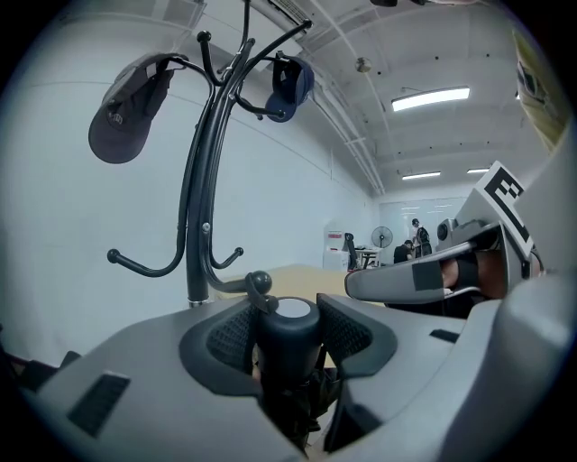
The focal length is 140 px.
Please tell me the depth of the dark coat stand @ (195, 198) as seen from the camera. Report lengths in metres. 0.17 meters
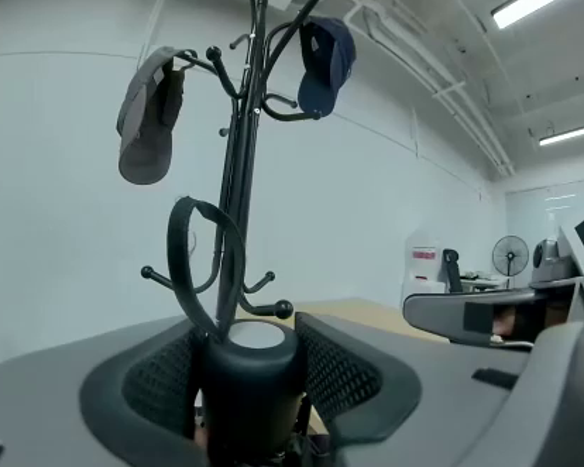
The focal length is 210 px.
Please tell me the depth of the black umbrella handle @ (256, 405) as seen from the camera. Report lengths in metres. 0.09 meters
